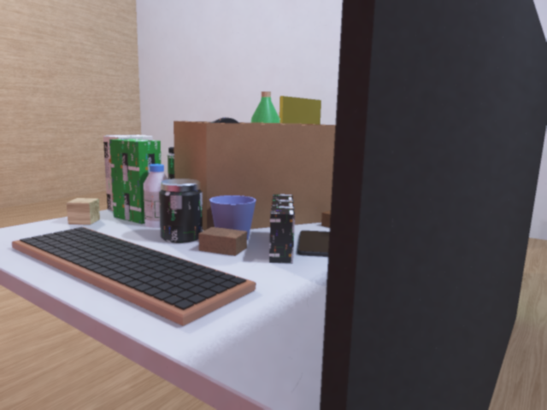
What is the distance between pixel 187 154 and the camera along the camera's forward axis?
0.938 metres

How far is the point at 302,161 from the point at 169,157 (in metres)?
0.403

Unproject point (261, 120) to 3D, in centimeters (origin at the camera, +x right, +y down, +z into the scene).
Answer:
(-3.6, -24.7, 120.4)

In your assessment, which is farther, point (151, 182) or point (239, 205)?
point (151, 182)

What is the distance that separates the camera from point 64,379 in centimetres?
141.9

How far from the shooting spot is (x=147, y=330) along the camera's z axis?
1.477 feet

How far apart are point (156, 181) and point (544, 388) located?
150.2cm

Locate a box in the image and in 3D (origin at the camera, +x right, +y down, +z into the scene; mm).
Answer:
(131,175), at (-306, -63, 883)

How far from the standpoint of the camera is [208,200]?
819 mm

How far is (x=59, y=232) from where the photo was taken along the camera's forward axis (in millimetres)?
750

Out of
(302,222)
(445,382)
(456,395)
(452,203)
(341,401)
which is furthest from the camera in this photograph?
(302,222)

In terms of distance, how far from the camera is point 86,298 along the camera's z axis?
524 millimetres

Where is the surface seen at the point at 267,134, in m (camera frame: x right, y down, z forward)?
(-0.013, -0.145, 0.845)

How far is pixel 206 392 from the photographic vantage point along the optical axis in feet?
1.232

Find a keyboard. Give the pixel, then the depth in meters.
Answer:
[138,272], 0.568 meters

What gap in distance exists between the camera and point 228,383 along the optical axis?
14.32 inches

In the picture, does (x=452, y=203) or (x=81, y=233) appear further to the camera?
(x=81, y=233)

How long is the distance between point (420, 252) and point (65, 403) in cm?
135.5

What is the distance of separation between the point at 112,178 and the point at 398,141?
778 millimetres

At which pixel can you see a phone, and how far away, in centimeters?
(313, 243), 75.3 centimeters
